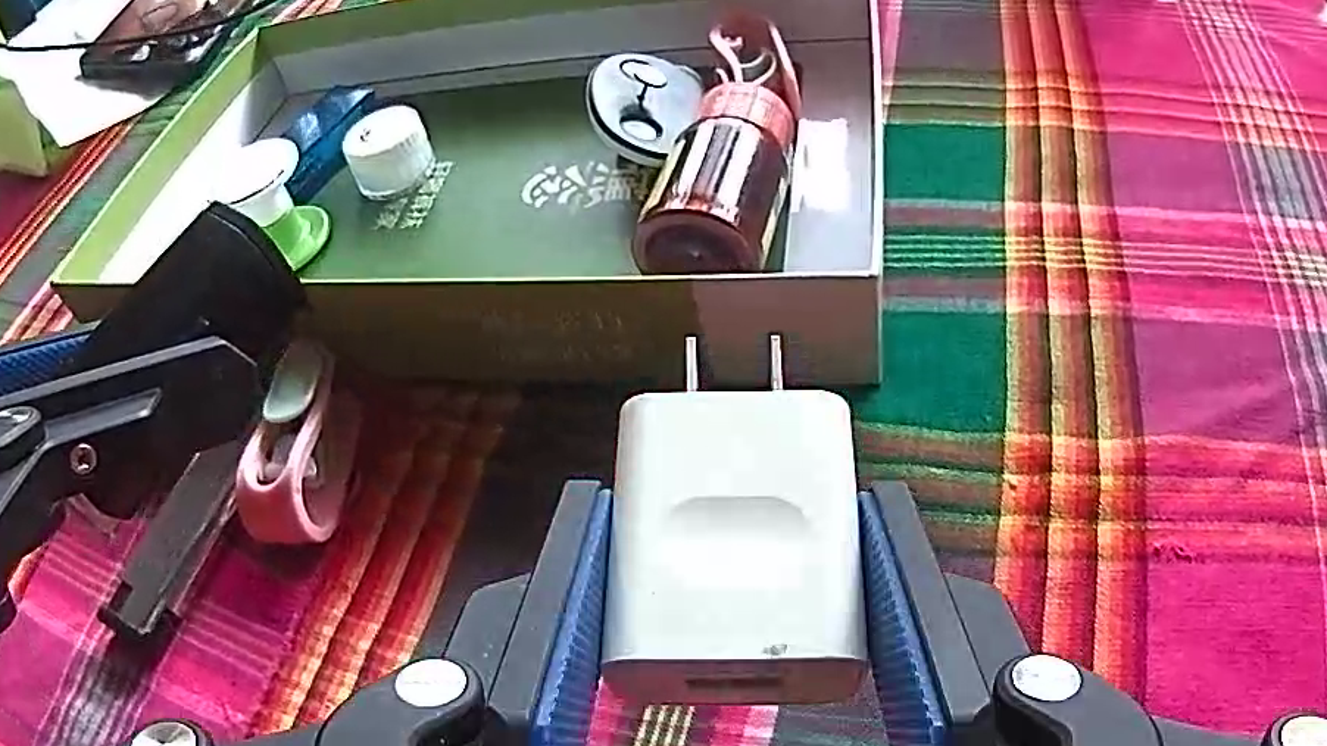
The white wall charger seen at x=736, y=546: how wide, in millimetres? 31 millimetres
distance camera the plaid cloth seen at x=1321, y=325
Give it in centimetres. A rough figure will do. 19 centimetres
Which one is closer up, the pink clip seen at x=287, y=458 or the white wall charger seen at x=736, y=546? the white wall charger
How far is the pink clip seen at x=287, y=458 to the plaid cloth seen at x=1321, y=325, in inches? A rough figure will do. 10 inches
